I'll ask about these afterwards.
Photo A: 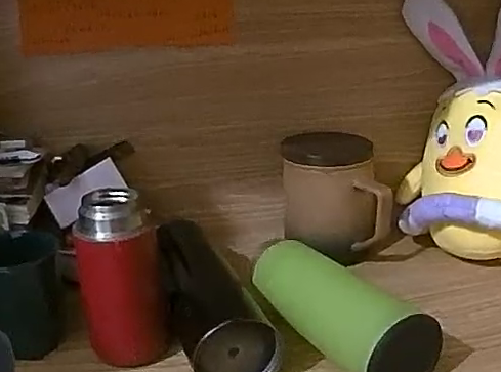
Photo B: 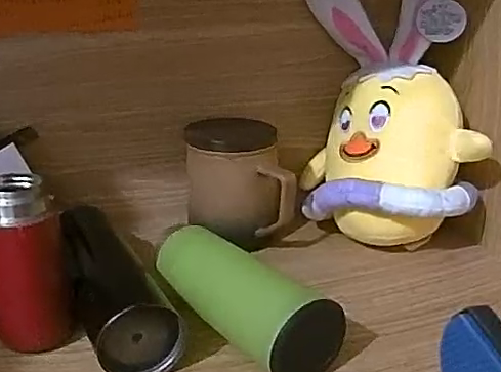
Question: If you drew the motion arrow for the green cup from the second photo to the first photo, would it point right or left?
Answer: Right

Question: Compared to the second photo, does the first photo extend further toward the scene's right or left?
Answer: Left

